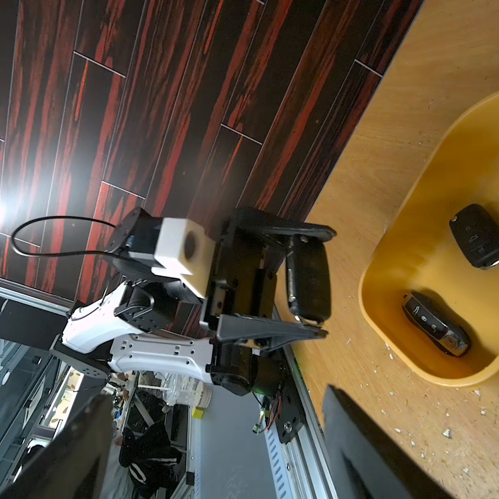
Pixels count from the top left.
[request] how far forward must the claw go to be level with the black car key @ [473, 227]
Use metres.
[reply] Something like 0.203 metres.
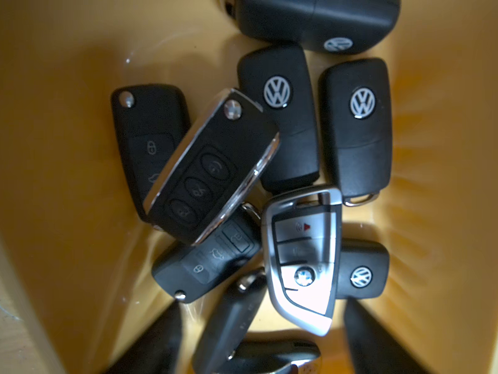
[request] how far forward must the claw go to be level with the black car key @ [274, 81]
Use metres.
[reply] Something like 0.039 metres.
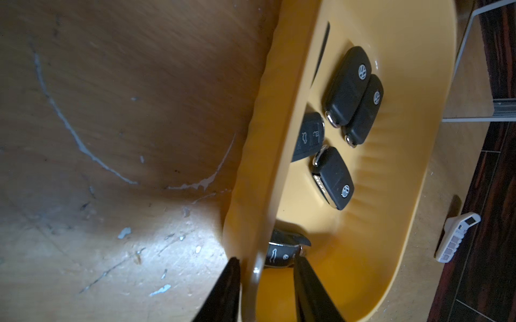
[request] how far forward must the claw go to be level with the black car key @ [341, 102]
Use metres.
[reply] Something like 0.104 metres.
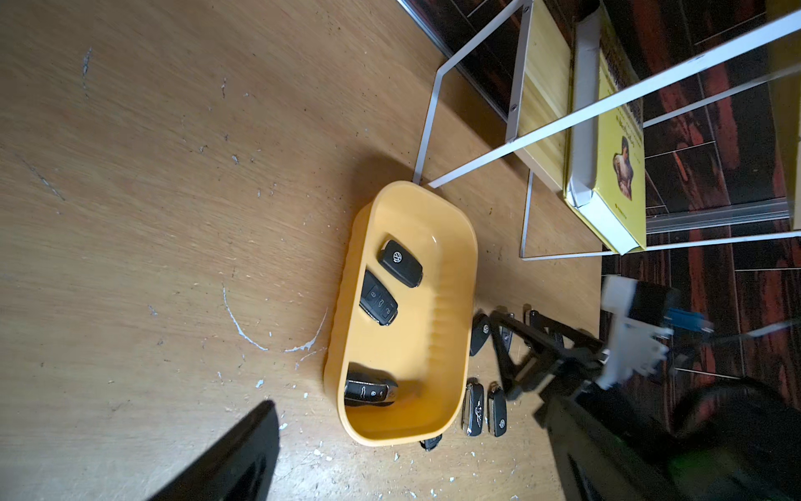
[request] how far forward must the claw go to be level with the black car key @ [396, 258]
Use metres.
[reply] Something like 0.253 metres.
